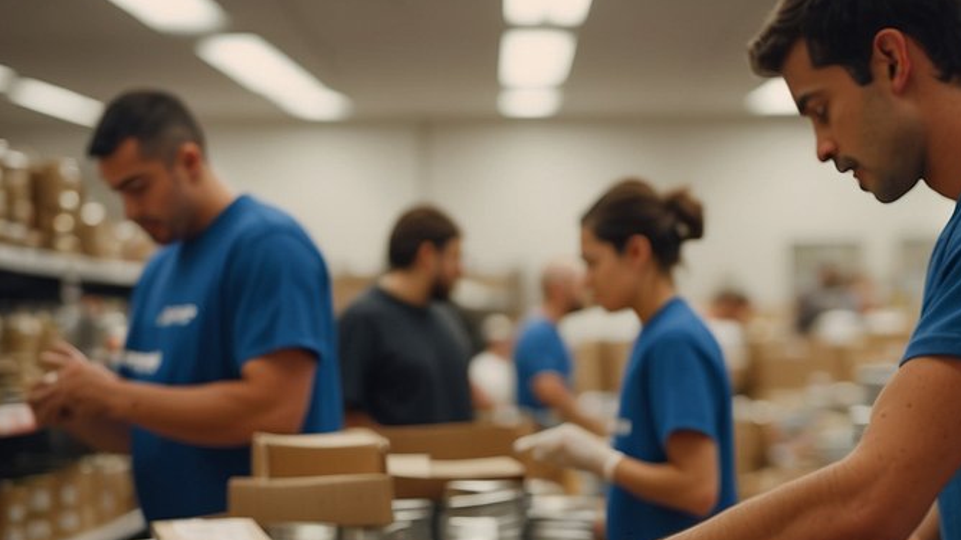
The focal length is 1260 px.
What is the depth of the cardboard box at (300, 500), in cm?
198.5
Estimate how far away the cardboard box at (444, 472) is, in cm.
267.2
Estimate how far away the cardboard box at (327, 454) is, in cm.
217.0
